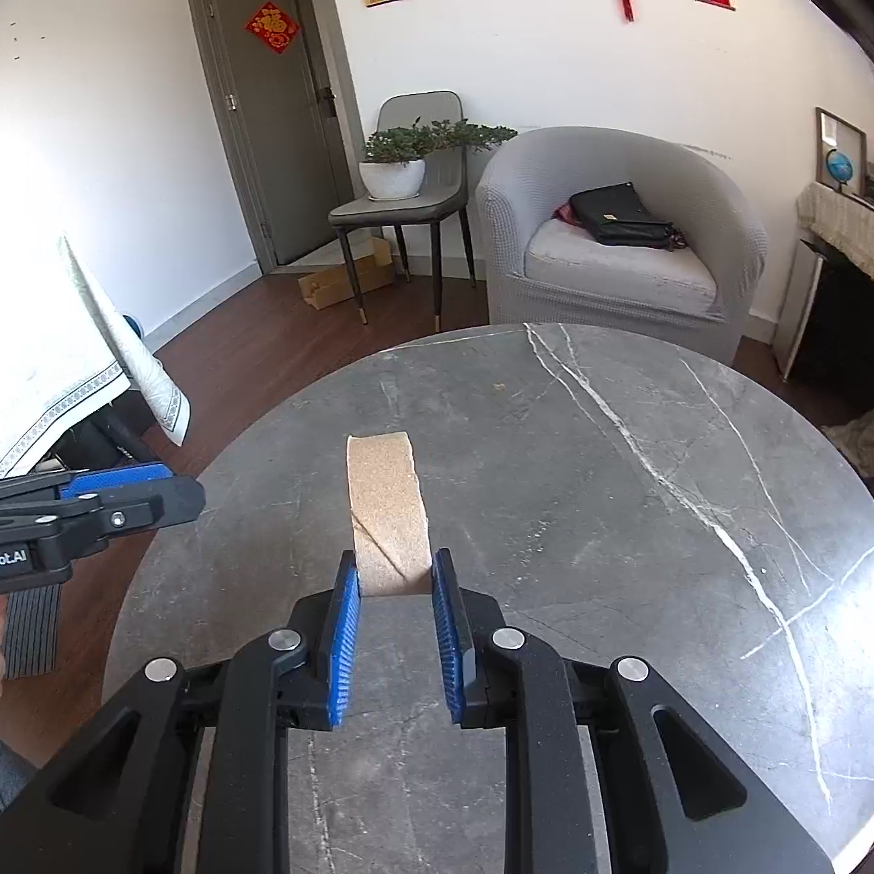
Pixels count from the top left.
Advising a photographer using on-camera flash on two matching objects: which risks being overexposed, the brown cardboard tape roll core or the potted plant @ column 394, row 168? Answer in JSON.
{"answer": "the brown cardboard tape roll core"}
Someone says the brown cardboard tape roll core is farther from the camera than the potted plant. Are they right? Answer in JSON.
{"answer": "no"}
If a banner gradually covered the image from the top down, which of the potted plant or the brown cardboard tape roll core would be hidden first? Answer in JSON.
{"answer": "the potted plant"}
